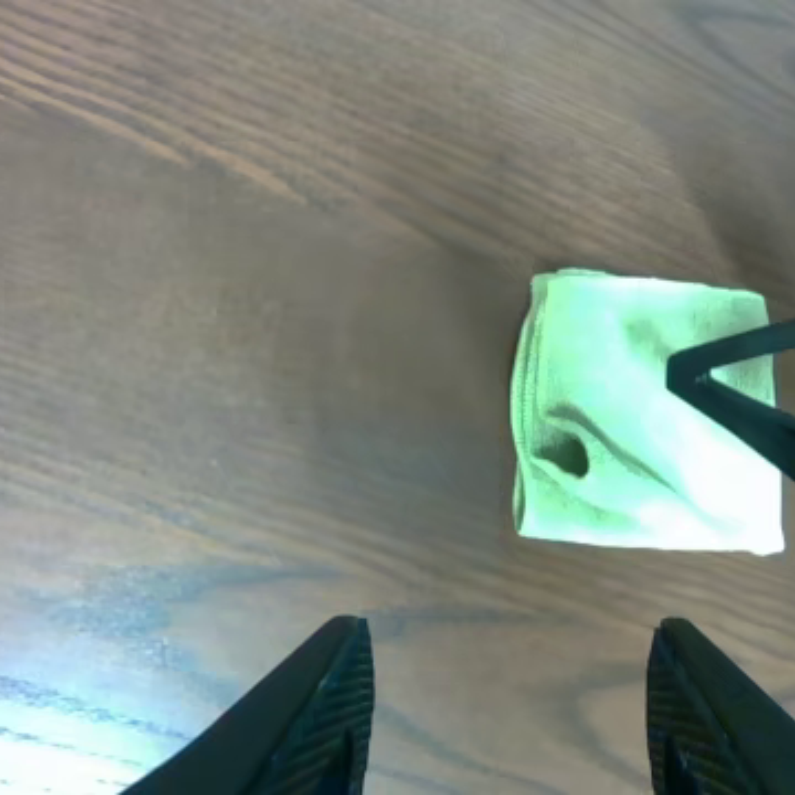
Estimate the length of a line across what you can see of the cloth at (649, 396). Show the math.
True size ≈ 13.6 cm
Endpoints: (643, 545), (655, 281)
Apparent size = √((655 − 643)² + (545 − 281)²) = 264 px
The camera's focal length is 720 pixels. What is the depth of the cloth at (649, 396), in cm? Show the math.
Depth = focal length × true size / apparent size = 720 × 13.6 / 264 = 37.1 cm
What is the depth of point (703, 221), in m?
0.459
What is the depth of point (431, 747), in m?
0.326
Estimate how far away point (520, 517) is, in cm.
36.3
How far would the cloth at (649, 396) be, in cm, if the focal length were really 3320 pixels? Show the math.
Depth = focal length × true size / apparent size = 3320 × 13.6 / 264 = 171.0 cm
